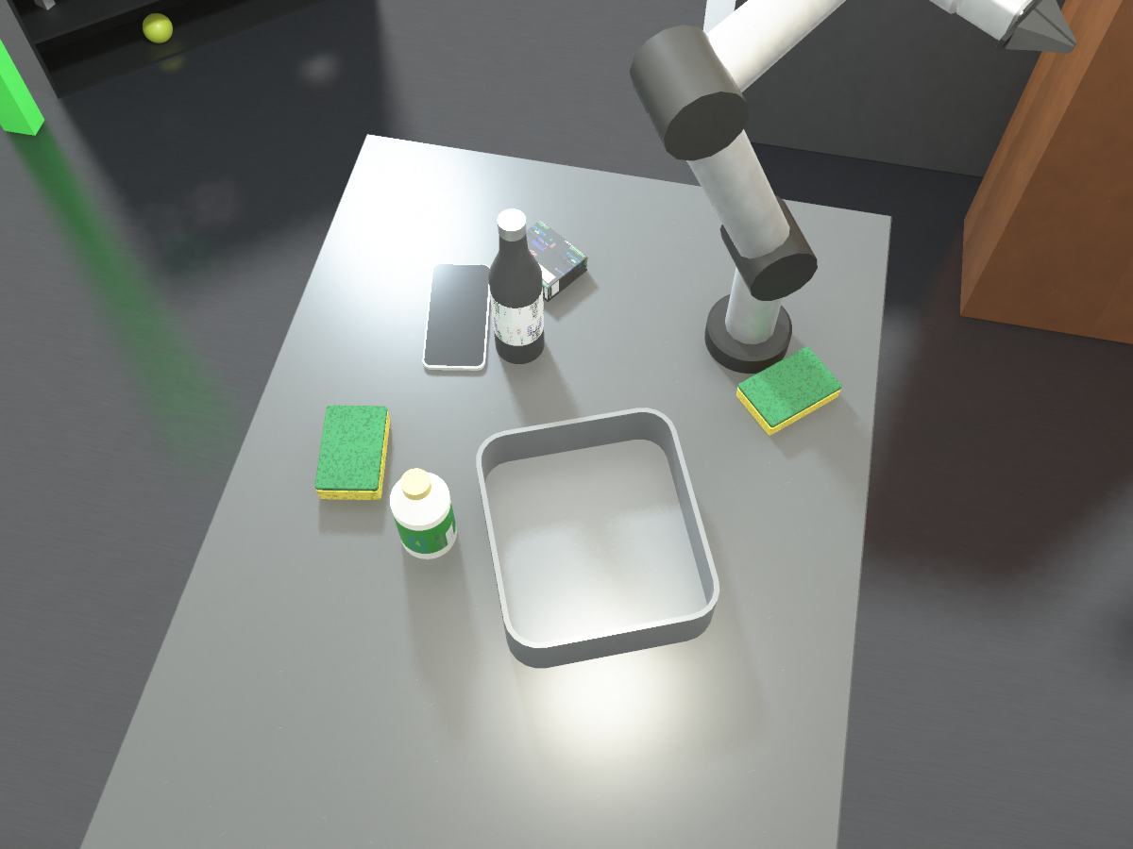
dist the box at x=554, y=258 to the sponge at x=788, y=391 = 33 centimeters
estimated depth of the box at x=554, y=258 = 141 centimeters
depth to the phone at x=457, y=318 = 139 centimeters
